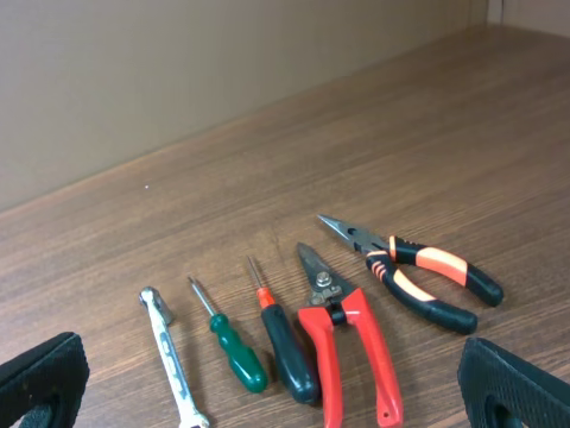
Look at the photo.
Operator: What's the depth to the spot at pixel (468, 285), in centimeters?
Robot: 27.2 centimeters
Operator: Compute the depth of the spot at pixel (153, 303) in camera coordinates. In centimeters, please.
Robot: 30.5 centimeters
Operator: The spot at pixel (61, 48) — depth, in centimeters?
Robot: 48.8 centimeters
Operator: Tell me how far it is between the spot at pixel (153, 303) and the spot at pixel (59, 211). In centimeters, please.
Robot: 31.6 centimeters
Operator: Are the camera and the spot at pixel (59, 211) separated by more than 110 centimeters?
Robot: nope
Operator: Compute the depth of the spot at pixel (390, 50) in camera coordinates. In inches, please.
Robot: 25.0 inches
